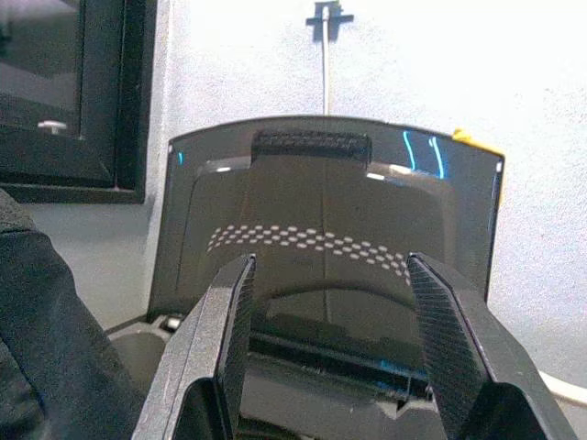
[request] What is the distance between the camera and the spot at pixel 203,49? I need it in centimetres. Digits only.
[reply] 68.4
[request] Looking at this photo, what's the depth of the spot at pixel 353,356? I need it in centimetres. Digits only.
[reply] 39.6
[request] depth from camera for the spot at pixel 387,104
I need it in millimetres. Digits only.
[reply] 562
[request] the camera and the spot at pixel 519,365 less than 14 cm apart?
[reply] yes
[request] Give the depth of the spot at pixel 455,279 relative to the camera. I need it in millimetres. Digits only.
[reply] 92
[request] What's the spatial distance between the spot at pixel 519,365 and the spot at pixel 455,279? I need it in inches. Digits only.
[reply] 1.0
